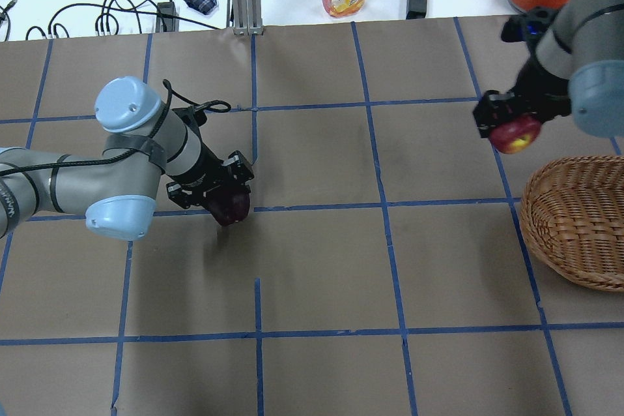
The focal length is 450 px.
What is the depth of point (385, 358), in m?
0.759
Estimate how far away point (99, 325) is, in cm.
80.5
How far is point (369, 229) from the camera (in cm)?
85.6
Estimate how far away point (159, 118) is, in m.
0.572
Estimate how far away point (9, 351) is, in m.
0.798
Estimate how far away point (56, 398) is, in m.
0.761
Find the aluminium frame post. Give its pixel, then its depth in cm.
(247, 18), 102.6 cm
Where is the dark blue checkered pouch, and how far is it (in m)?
(198, 0), 1.211 m
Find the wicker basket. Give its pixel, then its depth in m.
(596, 220), 0.821 m
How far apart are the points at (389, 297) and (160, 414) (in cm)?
43.6
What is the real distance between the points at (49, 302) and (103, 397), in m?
0.202
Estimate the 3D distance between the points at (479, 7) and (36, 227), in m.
1.185
